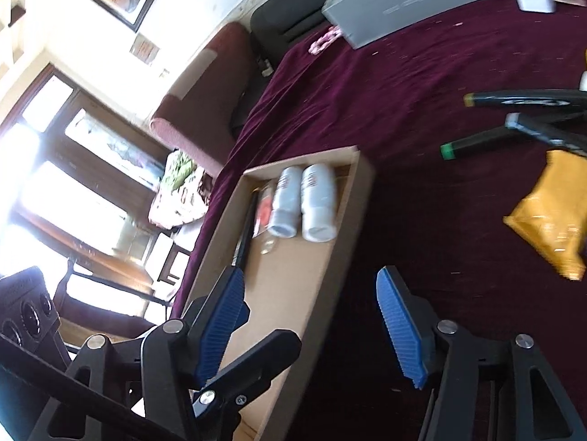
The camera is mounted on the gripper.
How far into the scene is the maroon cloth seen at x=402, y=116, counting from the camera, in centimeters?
28.0 centimeters
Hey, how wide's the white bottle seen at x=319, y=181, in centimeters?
3.2 centimeters
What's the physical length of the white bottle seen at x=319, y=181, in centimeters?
7.9 centimeters
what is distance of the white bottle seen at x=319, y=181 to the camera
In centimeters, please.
26.8 centimeters
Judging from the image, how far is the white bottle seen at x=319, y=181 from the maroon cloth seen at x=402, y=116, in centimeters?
11.7 centimeters
